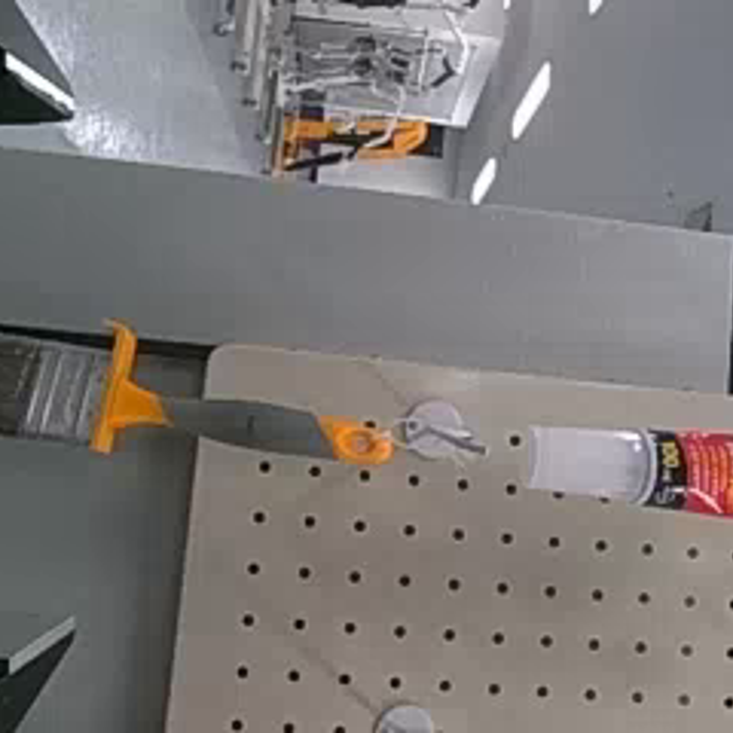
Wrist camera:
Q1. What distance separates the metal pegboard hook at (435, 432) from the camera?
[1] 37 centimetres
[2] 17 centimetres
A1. 1

